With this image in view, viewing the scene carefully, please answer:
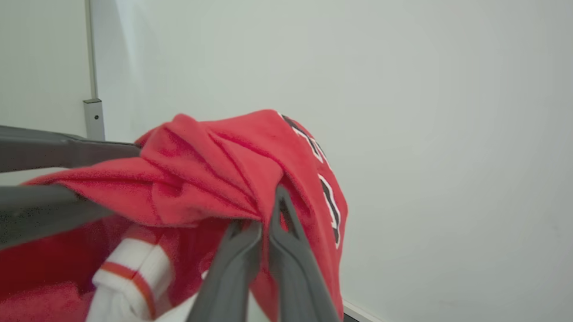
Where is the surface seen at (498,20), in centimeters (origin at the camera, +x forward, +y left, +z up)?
(34.9, -25.0, 16.6)

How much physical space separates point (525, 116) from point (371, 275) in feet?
1.093

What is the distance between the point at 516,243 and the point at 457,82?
231mm

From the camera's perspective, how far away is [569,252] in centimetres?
35.9

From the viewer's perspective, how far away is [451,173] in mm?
413

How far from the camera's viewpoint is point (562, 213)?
13.99 inches

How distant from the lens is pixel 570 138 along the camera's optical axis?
1.104 ft

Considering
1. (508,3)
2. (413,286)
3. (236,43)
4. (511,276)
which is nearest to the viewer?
(508,3)

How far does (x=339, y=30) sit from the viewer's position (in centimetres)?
45.1

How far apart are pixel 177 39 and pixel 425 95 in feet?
1.721

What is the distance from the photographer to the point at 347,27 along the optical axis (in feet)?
1.455

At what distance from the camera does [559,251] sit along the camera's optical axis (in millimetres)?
366

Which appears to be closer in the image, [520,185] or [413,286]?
[520,185]

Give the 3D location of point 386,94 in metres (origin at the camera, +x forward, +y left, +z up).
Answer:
(0.435, -0.146, 0.098)

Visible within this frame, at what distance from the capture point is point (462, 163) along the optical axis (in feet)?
1.326

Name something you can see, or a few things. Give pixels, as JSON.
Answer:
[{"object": "red cloth", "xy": [211, 165]}]

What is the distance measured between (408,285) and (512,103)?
1.028 ft

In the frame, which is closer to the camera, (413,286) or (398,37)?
(398,37)
